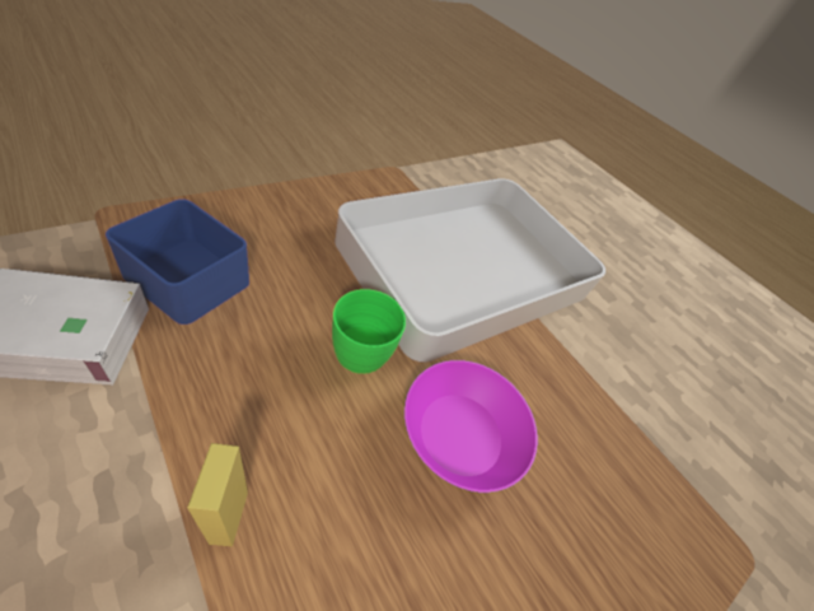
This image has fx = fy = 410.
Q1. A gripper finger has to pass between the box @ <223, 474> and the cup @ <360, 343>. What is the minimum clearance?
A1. 0.136 m.

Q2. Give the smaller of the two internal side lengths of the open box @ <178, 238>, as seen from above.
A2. 0.085 m.

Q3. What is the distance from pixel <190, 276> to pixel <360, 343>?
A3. 0.177 m.

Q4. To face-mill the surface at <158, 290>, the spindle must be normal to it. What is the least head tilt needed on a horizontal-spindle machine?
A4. 0 degrees.

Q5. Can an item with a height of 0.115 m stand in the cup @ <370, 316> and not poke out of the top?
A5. No.

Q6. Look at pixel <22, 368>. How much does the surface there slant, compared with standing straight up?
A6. 0 degrees.

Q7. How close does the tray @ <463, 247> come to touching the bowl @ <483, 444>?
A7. 0.024 m.

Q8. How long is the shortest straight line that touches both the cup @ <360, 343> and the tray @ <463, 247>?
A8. 0.008 m.

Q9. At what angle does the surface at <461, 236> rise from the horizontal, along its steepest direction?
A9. 0 degrees.

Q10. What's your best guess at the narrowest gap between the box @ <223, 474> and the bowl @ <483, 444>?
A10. 0.134 m.

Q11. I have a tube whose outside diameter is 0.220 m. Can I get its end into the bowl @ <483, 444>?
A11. No.

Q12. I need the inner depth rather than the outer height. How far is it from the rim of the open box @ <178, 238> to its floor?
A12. 0.056 m.

